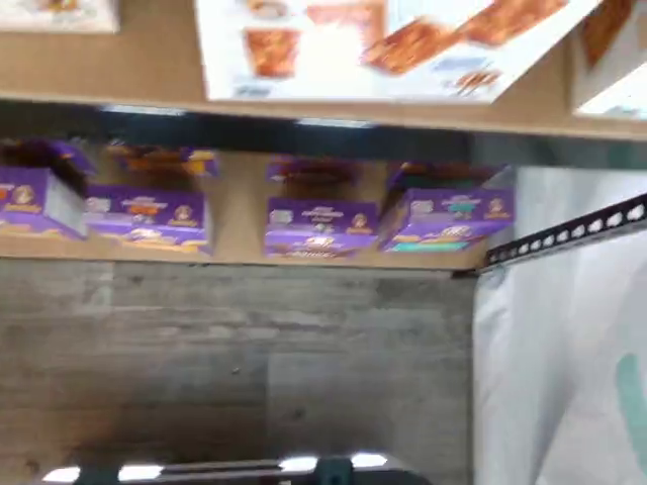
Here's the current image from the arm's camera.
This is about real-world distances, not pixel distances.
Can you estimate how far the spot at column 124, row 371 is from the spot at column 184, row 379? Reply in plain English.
The spot at column 184, row 379 and the spot at column 124, row 371 sit about 93 millimetres from each other.
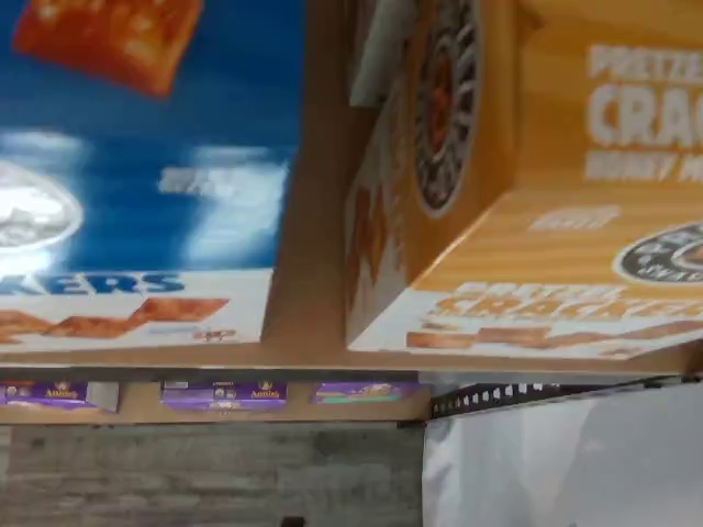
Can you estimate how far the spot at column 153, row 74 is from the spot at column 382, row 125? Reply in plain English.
The spot at column 382, row 125 and the spot at column 153, row 74 sit about 137 millimetres from each other.
